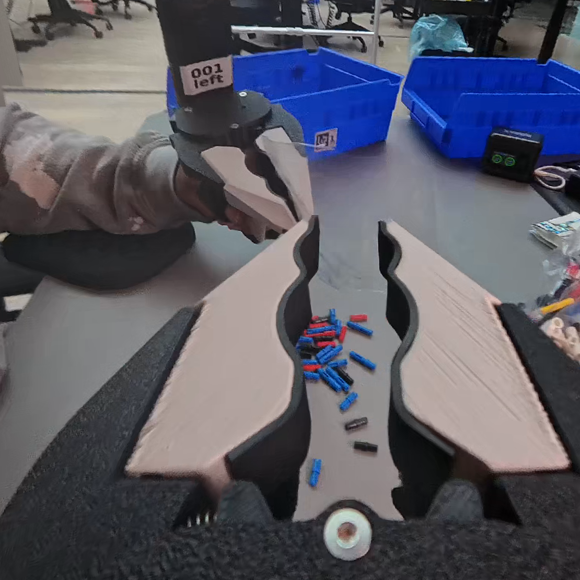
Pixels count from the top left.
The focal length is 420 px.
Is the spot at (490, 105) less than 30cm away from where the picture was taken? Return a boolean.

False

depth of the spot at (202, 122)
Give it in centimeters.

About 31cm from the camera.

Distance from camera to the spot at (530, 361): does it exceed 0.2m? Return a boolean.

False

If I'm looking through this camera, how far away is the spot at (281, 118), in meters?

It's about 0.32m away.

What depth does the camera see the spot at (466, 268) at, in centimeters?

The camera is 42cm from the spot at (466, 268).

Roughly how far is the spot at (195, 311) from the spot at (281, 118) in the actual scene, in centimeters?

They're about 26cm apart.

